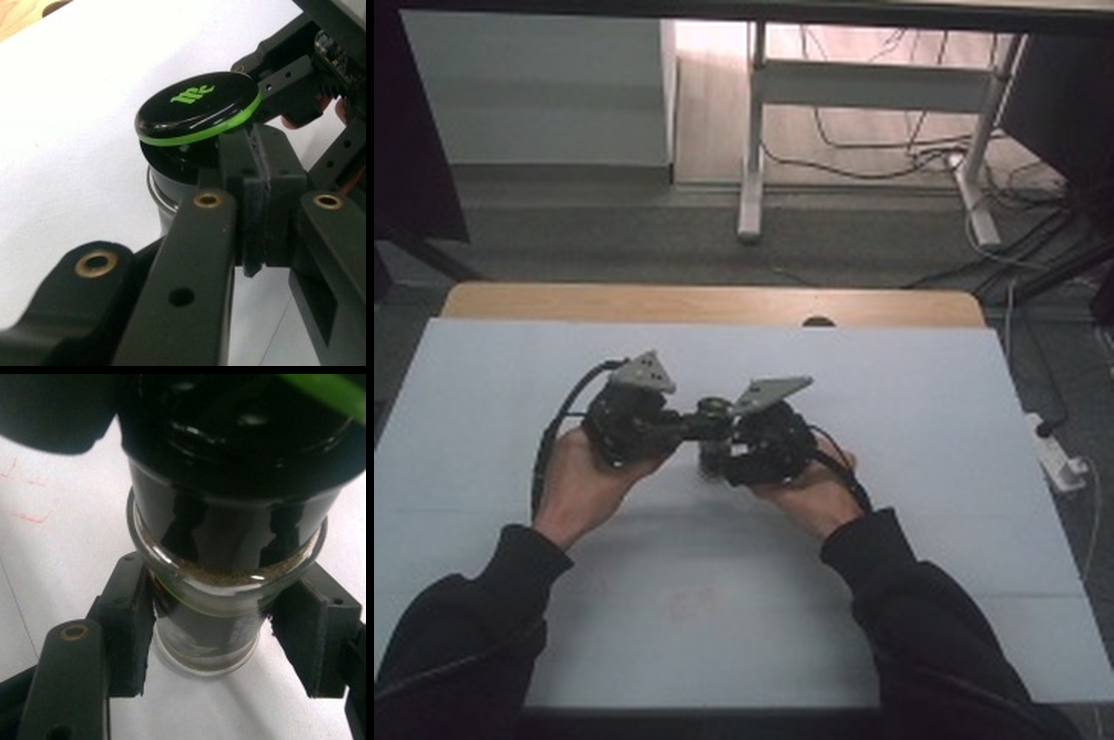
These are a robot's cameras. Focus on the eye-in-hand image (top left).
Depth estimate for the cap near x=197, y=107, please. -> 4.2 in
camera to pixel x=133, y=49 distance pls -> 11.6 in
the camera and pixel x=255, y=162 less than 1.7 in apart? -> No
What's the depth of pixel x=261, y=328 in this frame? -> 6.9 in
